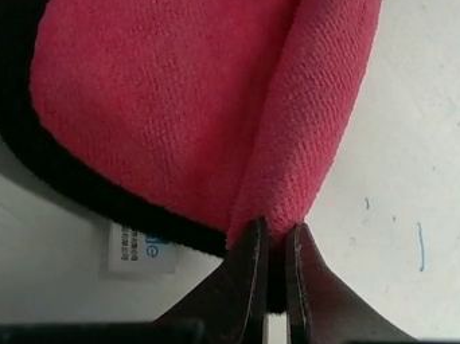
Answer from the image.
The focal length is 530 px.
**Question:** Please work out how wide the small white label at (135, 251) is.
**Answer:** 1.2 centimeters

